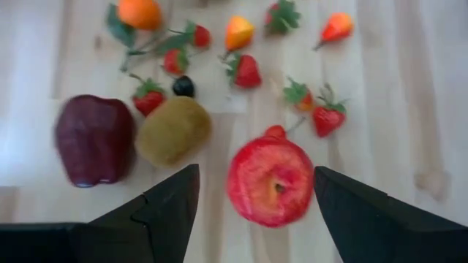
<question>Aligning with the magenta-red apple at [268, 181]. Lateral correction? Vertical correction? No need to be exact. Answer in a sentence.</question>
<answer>In the wrist camera view, aligning the jaws with the magenta-red apple at [268, 181] takes a move of 1 cm to the right and 4 cm down.</answer>
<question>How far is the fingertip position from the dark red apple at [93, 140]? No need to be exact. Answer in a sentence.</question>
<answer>The distance from the fingertips to the dark red apple at [93, 140] is 16 cm.</answer>
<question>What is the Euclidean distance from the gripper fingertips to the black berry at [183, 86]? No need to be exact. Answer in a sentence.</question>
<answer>From the fingertips, the distance to the black berry at [183, 86] comes to 16 cm.</answer>
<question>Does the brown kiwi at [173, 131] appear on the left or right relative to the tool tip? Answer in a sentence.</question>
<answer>Measured against the claw, the brown kiwi at [173, 131] lies left.</answer>
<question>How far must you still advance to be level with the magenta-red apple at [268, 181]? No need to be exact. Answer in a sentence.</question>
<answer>In the pointing direction, the distance still to close between the jaws and the magenta-red apple at [268, 181] is 6 cm.</answer>
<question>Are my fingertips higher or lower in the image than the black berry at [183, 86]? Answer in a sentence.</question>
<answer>In the image, the fingertips appear lower than the black berry at [183, 86].</answer>
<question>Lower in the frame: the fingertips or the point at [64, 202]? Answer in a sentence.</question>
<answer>The point at [64, 202] is lower in the frame.</answer>
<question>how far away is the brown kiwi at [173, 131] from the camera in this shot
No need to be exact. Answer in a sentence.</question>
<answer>From the viewpoint of this photo, the brown kiwi at [173, 131] is 20 cm away.</answer>
